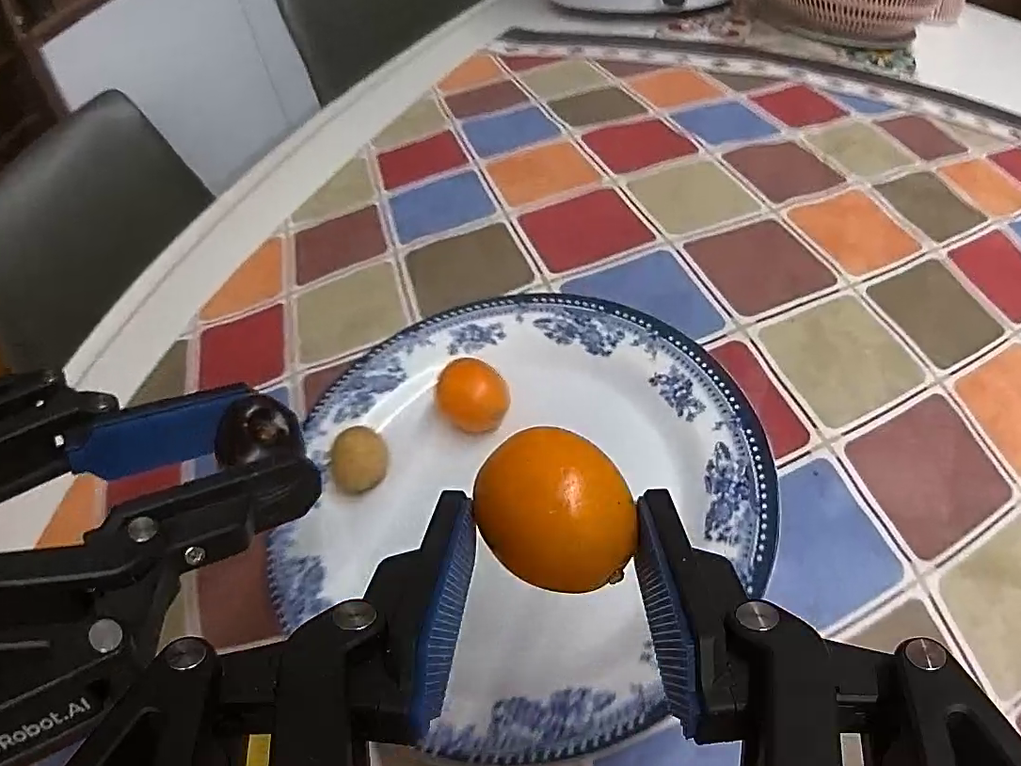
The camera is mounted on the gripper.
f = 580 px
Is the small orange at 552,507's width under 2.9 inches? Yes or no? Yes
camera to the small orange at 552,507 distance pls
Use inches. Approx. 4.3 inches
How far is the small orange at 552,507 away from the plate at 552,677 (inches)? Approx. 4.6 inches
